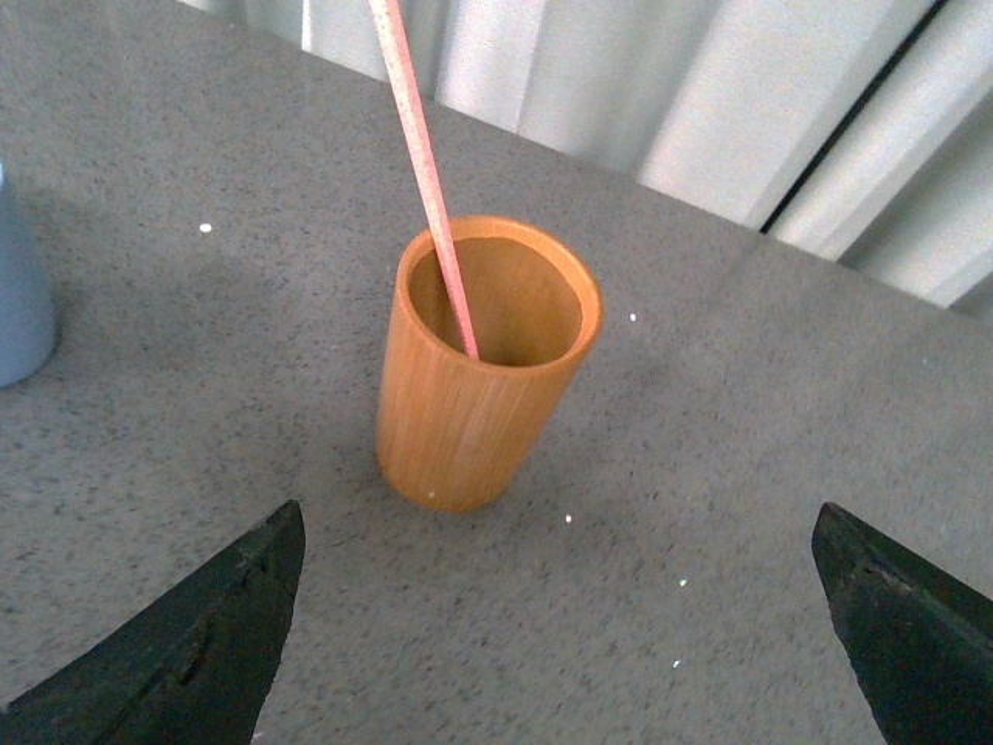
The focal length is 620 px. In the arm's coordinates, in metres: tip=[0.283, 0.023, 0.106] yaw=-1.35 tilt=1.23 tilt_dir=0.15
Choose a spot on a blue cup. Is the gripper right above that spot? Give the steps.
Blue cup: pixel (25, 298)
Going straight down, the gripper lands at: (405, 740)
Error right in the image ≈ -0.195 m
Error up in the image ≈ 0.153 m
Image right, in the arm's axes = (cos(yaw), sin(yaw)) = (cos(-1.35), sin(-1.35)) = (0.219, -0.976)
Image up, in the arm's axes = (-sin(yaw), cos(yaw)) = (0.976, 0.219)
Move = error right · image right + error up · image up = -0.195 · (0.219, -0.976) + 0.153 · (0.976, 0.219) = (0.107, 0.224) m
Goal = tip + move = (0.283, 0.023) + (0.107, 0.224) = (0.390, 0.247) m
Length of the move = √(0.107² + 0.224²) = 0.248 m
Lined up (within 0.02 m)? 0.248 ≥ 0.02, so no
